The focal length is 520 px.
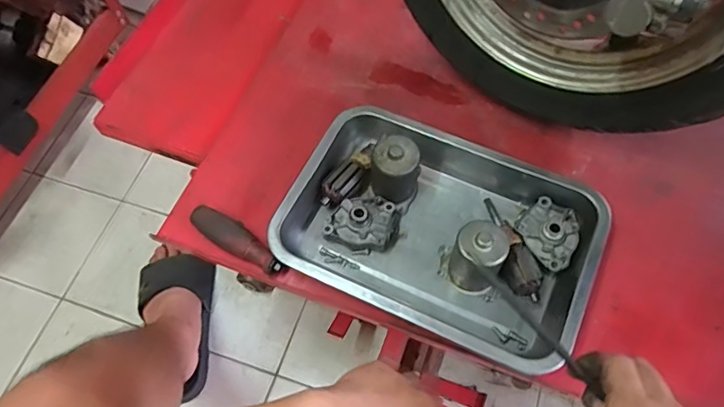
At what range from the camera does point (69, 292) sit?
0.90 metres

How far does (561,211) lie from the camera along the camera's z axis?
0.54m

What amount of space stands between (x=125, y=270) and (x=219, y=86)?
447 millimetres

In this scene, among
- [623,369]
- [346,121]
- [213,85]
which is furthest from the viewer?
[213,85]

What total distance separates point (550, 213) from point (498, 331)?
136 mm

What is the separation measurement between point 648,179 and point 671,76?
0.14 metres

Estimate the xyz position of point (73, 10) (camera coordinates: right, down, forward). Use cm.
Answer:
(-53.5, -35.7, 97.9)

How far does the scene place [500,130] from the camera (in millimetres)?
624

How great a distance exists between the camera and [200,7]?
731 millimetres

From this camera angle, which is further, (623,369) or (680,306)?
(680,306)

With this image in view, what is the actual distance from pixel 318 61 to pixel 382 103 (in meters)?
0.11

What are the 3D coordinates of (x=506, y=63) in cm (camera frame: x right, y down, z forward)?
(16.0, -15.4, 57.8)

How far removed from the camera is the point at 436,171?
1.974 ft

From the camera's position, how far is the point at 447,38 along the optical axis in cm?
61.5

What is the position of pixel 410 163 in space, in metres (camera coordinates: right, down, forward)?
(0.049, -0.039, 0.523)

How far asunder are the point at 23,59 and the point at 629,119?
1.03 meters

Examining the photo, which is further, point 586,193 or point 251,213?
point 251,213

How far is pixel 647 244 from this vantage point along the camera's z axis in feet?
1.79

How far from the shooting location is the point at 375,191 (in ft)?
1.92

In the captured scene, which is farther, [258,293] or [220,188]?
[258,293]

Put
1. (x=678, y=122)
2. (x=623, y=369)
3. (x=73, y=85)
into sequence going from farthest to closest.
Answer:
(x=73, y=85) > (x=678, y=122) > (x=623, y=369)

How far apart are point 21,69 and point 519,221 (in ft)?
3.15

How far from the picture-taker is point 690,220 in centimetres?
55.7
